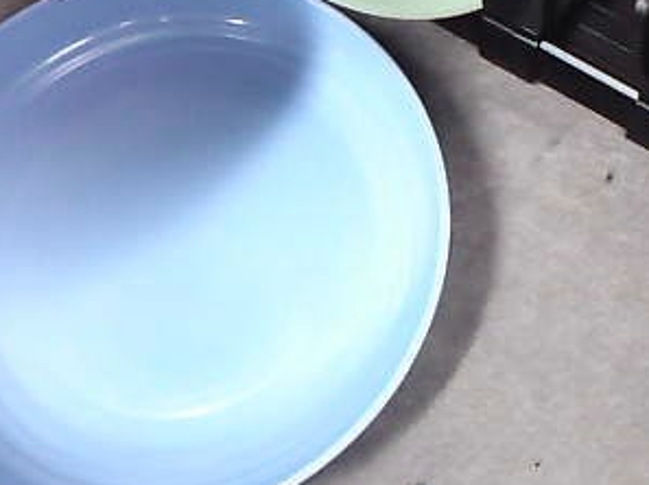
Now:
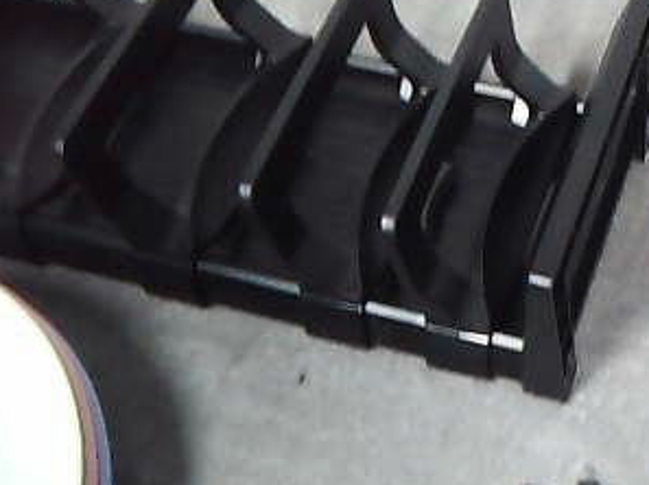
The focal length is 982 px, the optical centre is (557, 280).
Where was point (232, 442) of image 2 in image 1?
[541, 222]
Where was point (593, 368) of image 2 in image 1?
out of view
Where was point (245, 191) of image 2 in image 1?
[643, 5]
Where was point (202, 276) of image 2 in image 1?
[542, 56]
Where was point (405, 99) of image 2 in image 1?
out of view
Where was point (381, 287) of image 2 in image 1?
out of view
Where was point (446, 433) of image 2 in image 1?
out of view
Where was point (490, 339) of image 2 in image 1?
out of view
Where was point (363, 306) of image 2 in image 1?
out of view
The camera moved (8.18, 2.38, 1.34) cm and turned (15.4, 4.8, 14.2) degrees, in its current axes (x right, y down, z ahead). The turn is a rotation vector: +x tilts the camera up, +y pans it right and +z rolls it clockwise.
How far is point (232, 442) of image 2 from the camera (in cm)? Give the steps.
Match in image 1: (541, 222)
Lens distortion: small
Corrected for the turn = (541, 222) rotated by (-15.4, -4.8, -14.2) degrees = (477, 503)
Parallax in x = 477 − 232 = 245 px
Pixels from centre = 477 − 557 = -80 px
Depth = (focal length × move right − pixels from centre × move ahead) ÷ parallax = (982 × 8.18 − (-80) × 1.34) ÷ 245 = (8032.76 − (-107.2)) ÷ 245 = 8139.96 ÷ 245 = 33.2 cm
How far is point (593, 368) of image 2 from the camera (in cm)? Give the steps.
Match in image 1: out of view, so can't triangulate
Depth ≈ 34.3 cm
